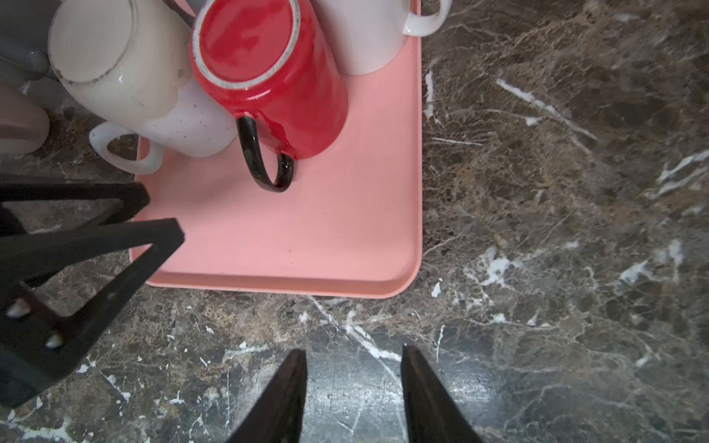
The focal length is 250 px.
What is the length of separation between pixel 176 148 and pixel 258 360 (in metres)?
0.188

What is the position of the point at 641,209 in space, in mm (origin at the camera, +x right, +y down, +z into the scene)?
(206, -7, 177)

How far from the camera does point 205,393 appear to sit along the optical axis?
22.2 centimetres

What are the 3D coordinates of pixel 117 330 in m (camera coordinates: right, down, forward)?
(-0.234, 0.102, 0.244)

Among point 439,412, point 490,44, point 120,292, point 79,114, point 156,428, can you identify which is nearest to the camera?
point 439,412

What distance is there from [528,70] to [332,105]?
0.160m

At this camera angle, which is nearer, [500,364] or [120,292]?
[120,292]

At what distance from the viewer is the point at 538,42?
0.199 m

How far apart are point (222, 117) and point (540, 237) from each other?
0.895 ft

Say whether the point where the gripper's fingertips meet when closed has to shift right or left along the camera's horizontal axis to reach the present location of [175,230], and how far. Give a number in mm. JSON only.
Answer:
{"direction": "left", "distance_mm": 103}

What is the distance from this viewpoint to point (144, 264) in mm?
133

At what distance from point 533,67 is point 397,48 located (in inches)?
4.31

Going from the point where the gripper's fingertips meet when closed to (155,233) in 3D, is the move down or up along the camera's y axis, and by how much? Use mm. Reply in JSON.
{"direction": "up", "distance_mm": 43}

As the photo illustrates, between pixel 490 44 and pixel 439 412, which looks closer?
pixel 439 412

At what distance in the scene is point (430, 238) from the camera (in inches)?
7.89

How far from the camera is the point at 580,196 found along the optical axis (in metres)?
0.184

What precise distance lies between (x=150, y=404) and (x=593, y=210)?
406 mm

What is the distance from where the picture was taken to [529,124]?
195mm

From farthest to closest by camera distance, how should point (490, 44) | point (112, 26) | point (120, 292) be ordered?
point (490, 44) → point (112, 26) → point (120, 292)

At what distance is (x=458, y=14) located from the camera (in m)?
0.213

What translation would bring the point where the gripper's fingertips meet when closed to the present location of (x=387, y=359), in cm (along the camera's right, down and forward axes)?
(2.8, 5.4, 10.4)

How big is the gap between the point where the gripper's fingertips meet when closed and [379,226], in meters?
0.122

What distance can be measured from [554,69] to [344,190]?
0.620ft

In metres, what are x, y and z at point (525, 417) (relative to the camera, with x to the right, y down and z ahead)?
(0.123, 0.134, 0.178)

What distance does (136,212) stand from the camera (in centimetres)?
17.6

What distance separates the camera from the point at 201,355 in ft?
0.743

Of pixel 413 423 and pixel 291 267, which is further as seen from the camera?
pixel 291 267
